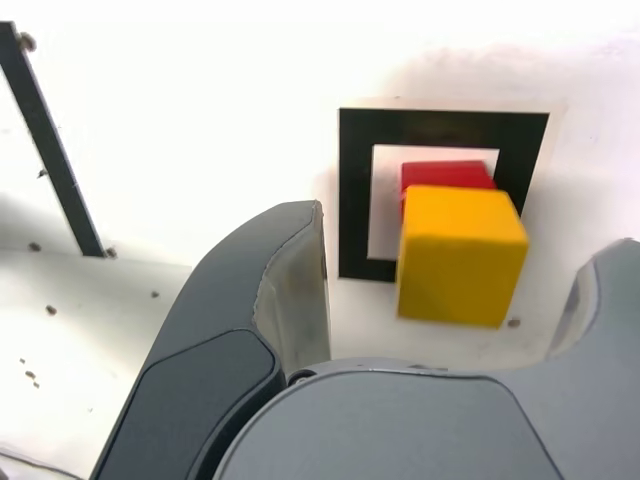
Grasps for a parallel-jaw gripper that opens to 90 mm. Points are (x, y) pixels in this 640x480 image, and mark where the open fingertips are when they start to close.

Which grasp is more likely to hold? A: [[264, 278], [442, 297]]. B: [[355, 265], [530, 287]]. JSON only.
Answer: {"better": "B", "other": "slips"}

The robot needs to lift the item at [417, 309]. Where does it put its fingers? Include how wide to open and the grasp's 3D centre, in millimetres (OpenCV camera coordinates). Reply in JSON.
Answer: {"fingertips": [[364, 232], [535, 250]], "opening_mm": 71, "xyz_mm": [56, 0, 167]}

